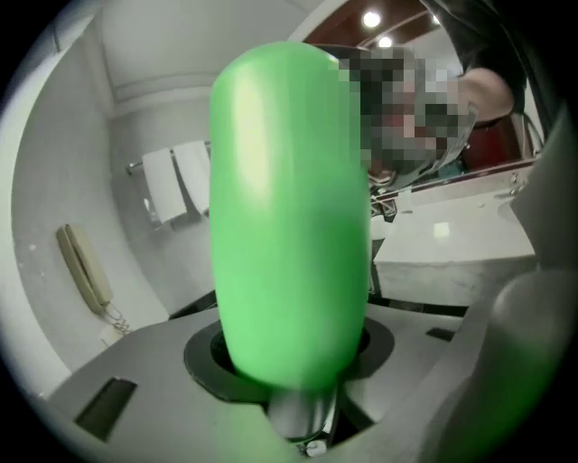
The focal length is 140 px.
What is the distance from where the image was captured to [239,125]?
0.138 feet

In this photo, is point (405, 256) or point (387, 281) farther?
point (387, 281)

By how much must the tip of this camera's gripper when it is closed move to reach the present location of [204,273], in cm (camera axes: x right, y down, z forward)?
(-42.7, 18.2, 50.3)

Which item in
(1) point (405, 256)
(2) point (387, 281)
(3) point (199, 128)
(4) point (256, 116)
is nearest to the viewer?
(4) point (256, 116)

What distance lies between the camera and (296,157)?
40 mm

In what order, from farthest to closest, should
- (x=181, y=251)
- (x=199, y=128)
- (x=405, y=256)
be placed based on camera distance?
(x=199, y=128) > (x=181, y=251) > (x=405, y=256)

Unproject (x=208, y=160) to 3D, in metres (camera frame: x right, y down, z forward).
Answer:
(-0.405, -0.345, 0.603)

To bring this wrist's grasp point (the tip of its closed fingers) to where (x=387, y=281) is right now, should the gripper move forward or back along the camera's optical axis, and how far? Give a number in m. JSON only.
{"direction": "forward", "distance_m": 0.364}

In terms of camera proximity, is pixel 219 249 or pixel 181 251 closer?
pixel 219 249

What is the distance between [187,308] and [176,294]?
0.09 metres

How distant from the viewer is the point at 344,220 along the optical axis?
44mm

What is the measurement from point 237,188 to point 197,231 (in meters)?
0.72

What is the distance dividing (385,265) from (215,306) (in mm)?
824

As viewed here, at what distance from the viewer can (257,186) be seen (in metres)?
0.04

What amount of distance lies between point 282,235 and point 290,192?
0.01 metres

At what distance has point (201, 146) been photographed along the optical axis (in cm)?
58.7

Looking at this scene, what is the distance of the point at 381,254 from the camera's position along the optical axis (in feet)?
1.61

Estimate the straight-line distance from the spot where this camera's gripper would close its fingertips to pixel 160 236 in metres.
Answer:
0.74

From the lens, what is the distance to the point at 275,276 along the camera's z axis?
4.1cm

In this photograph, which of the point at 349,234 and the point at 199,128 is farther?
the point at 199,128

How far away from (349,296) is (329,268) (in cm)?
1.7

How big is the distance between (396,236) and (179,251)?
1056 millimetres

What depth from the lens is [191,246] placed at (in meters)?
0.60

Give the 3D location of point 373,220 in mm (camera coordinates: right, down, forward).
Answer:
(428, -36, 607)

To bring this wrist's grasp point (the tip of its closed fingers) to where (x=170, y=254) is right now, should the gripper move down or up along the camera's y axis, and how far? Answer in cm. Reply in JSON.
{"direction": "down", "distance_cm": 7.8}

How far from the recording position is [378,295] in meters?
0.53

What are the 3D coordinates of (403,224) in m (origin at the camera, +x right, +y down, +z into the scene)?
(0.631, -0.015, 0.607)
